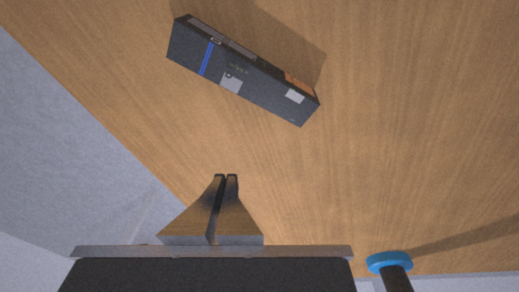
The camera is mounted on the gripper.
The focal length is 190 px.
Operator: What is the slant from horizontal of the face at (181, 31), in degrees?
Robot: 0
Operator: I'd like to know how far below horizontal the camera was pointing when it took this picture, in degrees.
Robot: 49
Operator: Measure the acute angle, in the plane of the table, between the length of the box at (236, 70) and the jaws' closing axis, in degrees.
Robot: 29
